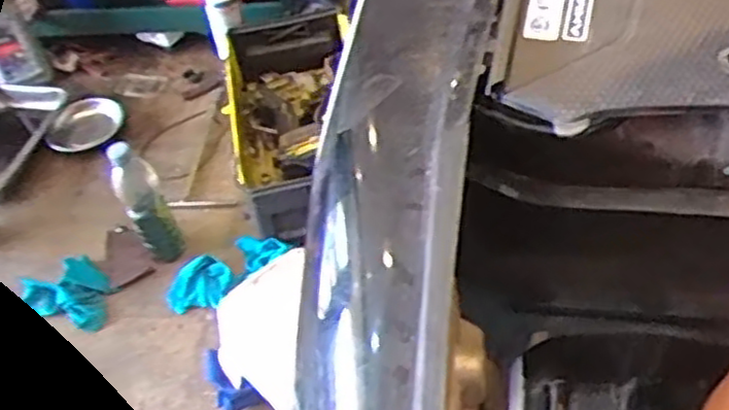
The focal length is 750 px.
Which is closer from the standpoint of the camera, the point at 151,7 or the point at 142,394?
the point at 142,394

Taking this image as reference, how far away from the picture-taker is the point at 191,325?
1232 mm

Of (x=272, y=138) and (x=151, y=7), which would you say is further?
(x=151, y=7)

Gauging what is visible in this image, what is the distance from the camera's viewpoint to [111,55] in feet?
6.786

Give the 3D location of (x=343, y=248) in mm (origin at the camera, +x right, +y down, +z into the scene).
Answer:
(-9, 19, 331)

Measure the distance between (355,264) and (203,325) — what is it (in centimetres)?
95.4

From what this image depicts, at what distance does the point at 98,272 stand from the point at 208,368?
1.104 ft

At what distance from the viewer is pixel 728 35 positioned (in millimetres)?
333

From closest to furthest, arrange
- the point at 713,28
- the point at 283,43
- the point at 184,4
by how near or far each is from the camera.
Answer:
the point at 713,28
the point at 283,43
the point at 184,4

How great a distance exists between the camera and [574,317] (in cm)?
46.5

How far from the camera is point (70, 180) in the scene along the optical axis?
62.59 inches

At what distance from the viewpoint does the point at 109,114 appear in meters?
1.744

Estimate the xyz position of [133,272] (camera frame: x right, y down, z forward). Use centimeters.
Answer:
(-41.7, 12.2, 136.1)

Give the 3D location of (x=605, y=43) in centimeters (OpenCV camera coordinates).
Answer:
(10.9, -7.2, 33.9)

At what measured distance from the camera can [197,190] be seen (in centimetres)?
149.8

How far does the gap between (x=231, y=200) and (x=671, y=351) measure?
3.508ft

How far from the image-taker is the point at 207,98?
70.49 inches

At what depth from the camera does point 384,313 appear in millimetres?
317

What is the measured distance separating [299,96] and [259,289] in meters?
0.551

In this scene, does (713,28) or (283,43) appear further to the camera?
(283,43)

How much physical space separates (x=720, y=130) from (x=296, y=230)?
3.239 feet

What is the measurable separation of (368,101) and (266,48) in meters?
1.329

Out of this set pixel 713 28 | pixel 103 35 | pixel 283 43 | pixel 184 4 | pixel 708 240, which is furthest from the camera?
pixel 103 35
